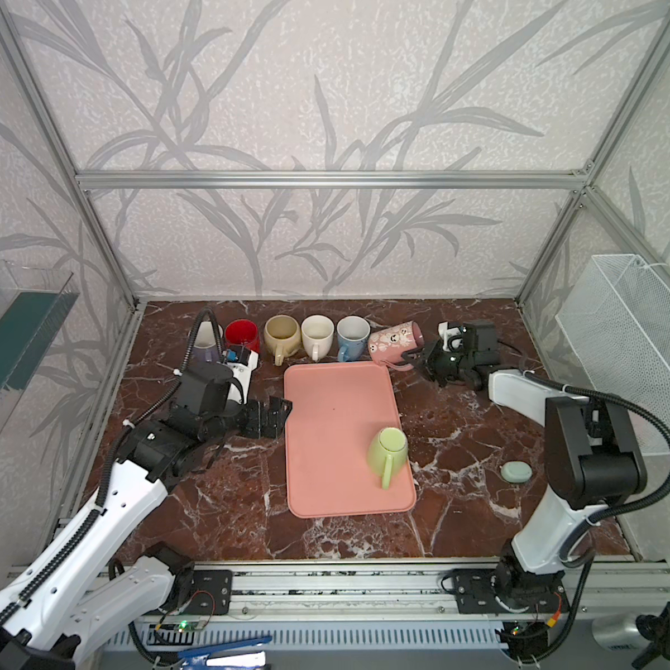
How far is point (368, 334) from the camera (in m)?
1.027
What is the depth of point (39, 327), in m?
0.682
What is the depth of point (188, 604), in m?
0.733
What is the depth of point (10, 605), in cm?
39.1
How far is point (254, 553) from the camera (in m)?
0.801
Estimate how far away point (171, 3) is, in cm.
73.1
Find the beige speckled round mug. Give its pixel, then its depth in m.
(280, 333), 1.106 m
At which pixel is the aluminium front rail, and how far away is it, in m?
(358, 604), 0.744 m
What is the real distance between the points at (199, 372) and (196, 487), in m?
0.438
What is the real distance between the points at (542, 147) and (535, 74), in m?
0.162
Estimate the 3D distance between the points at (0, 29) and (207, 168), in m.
0.416
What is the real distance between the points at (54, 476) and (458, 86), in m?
1.201
